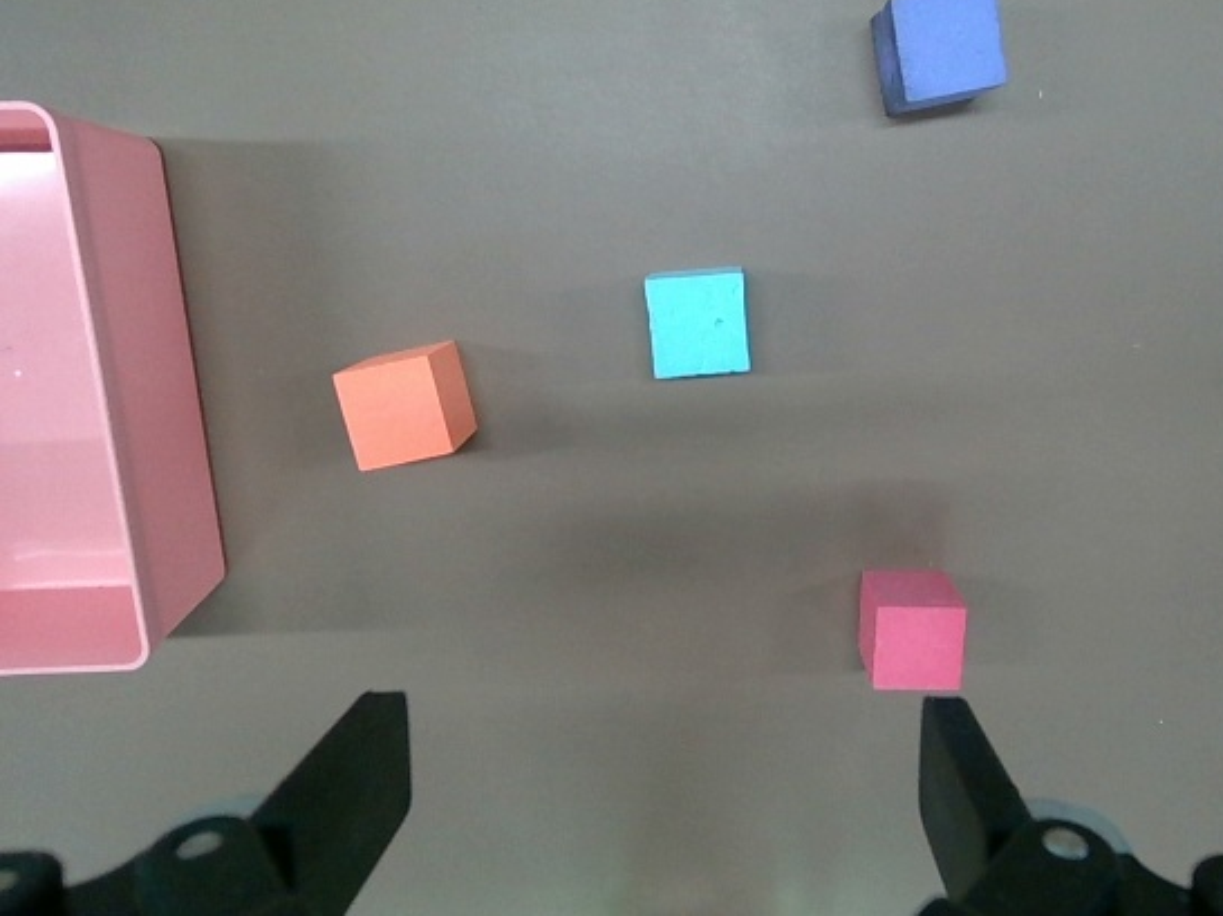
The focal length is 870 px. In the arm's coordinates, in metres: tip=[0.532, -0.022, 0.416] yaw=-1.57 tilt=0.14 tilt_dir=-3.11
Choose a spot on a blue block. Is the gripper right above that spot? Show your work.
Blue block: pixel (937, 36)
Where the gripper would land: (703, 355)
Error right in the picture ≈ 0.135 m
Error up in the picture ≈ 0.177 m
Picture right, in the arm's axes = (cos(yaw), sin(yaw)) = (cos(-1.57), sin(-1.57)) = (0.001, -1.000)
Picture up, in the arm's axes = (-sin(yaw), cos(yaw)) = (1.000, 0.001)
Move = error right × picture right + error up × picture up = 0.135 × (0.001, -1.000) + 0.177 × (1.000, 0.001) = (0.177, -0.135) m
Target = tip + move = (0.532, -0.022) + (0.177, -0.135) = (0.709, -0.157) m
Distance to move = √(0.177² + (-0.135)²) = 0.223 m
Lined up (within 0.02 m)? 0.223 ≥ 0.02, so no
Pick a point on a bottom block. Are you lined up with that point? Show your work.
Bottom block: pixel (912, 608)
Where the gripper would land: (703, 355)
Error right in the picture ≈ 0.130 m
Error up in the picture ≈ -0.167 m
Picture right, in the arm's axes = (cos(yaw), sin(yaw)) = (cos(-1.57), sin(-1.57)) = (0.001, -1.000)
Picture up, in the arm's axes = (-sin(yaw), cos(yaw)) = (1.000, 0.001)
Move = error right × picture right + error up × picture up = 0.130 × (0.001, -1.000) + (-0.167) × (1.000, 0.001) = (-0.167, -0.130) m
Target = tip + move = (0.532, -0.022) + (-0.167, -0.130) = (0.365, -0.152) m
Distance to move = √((-0.167)² + (-0.130)²) = 0.212 m
Lined up (within 0.02 m)? 0.212 ≥ 0.02, so no
